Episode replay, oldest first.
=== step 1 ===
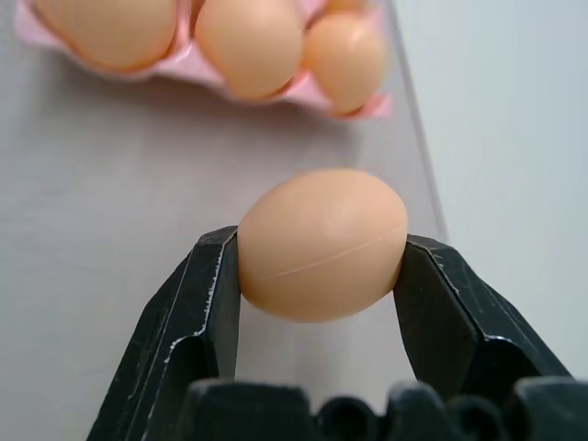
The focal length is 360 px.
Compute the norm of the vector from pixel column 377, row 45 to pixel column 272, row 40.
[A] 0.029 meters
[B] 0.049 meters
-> [B] 0.049 meters
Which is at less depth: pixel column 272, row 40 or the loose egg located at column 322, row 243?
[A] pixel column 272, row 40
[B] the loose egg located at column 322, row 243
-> [B] the loose egg located at column 322, row 243
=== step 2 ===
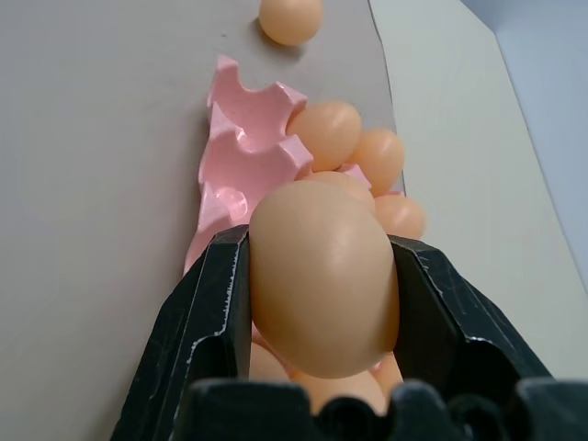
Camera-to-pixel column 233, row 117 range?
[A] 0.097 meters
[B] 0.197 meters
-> [B] 0.197 meters
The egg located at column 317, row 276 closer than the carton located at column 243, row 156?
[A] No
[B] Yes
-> [B] Yes
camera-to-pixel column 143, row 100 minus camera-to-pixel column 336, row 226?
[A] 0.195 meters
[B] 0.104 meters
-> [B] 0.104 meters
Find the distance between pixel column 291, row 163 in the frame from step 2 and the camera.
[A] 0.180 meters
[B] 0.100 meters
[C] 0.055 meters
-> [A] 0.180 meters
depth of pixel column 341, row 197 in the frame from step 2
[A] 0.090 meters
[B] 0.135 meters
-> [A] 0.090 meters
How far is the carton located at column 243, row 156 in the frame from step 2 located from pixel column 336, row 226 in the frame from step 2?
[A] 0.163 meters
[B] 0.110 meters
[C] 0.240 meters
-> [B] 0.110 meters
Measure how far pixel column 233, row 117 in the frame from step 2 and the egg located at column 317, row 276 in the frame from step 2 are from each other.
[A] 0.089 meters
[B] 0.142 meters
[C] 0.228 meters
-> [B] 0.142 meters
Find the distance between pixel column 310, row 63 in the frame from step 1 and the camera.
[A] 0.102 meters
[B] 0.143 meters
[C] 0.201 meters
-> [B] 0.143 meters
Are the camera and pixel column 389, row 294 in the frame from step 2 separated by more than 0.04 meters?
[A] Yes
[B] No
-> [A] Yes
